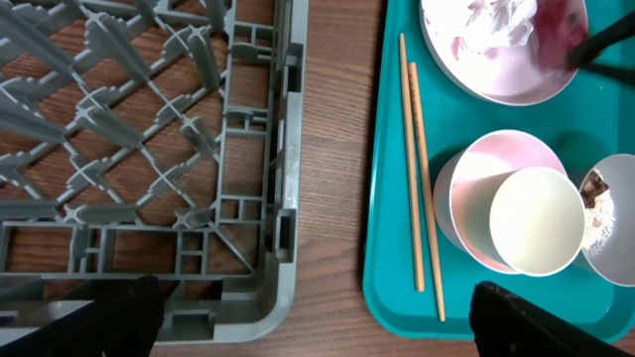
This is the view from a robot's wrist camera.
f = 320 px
In the gripper's forward direction, the gap from the tips to the small white cup near column 537, row 214 measures 12 centimetres.
Seen from the wrist camera, the small white cup near column 537, row 214 is offset from the fingertips by 16 centimetres right.
The fingertips would draw even with the pink bowl near column 506, row 152 after a forward move of 20 centimetres.
With respect to the gripper tips, the lateral displacement of the pink bowl near column 506, row 152 is 17 centimetres right.
To be level with the teal tray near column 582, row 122, the gripper must still advance 27 centimetres.
